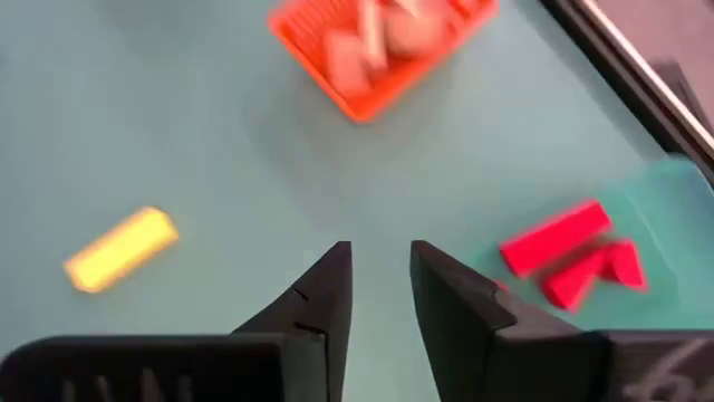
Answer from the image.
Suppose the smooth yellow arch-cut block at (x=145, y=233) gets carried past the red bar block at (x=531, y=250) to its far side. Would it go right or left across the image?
Right

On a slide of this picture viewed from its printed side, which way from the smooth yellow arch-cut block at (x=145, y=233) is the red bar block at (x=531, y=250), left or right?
Right

